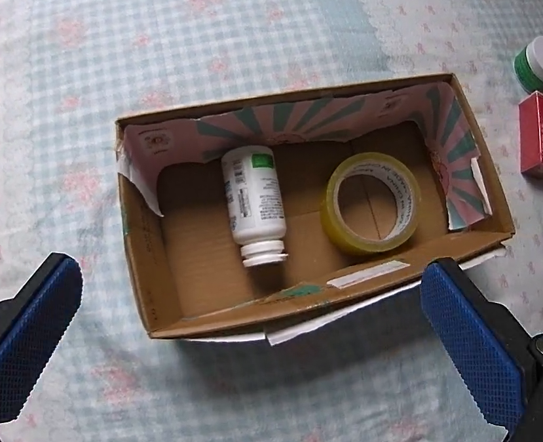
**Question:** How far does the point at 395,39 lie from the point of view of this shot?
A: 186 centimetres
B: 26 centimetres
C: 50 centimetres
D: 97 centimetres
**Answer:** C

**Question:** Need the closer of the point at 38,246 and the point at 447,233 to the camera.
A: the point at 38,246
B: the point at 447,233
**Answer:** A

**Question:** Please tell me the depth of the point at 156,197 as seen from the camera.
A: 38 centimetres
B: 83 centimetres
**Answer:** A

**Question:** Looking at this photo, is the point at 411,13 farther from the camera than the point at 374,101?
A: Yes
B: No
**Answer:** A

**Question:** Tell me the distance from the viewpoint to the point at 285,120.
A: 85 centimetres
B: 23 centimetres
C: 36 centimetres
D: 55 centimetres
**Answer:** C

